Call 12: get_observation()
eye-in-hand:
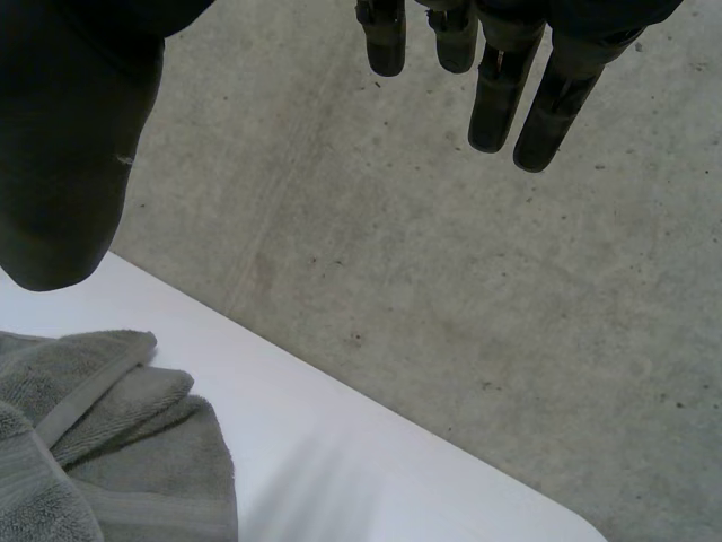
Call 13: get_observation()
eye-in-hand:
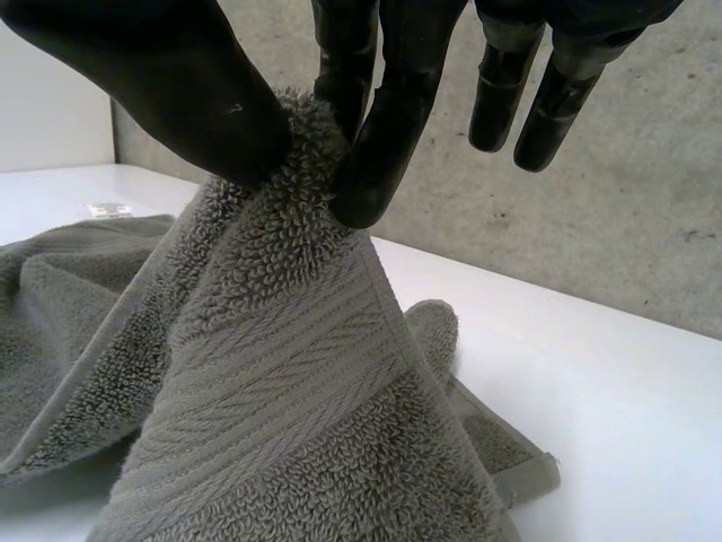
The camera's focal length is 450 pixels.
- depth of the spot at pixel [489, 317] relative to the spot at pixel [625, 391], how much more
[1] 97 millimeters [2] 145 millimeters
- [1]
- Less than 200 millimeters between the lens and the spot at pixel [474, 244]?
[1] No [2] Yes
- [1]
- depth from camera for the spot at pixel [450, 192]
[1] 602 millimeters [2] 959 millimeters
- [1]
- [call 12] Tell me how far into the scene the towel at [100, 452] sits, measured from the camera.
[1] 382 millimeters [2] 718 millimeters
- [1]
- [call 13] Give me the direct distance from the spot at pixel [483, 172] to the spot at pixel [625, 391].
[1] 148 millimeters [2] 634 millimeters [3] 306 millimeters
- [3]
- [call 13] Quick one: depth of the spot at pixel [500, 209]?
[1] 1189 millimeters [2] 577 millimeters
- [2]
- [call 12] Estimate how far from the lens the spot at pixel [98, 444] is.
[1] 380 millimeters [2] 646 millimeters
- [1]
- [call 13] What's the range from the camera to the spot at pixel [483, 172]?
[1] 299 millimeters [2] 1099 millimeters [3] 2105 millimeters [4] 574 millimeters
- [4]
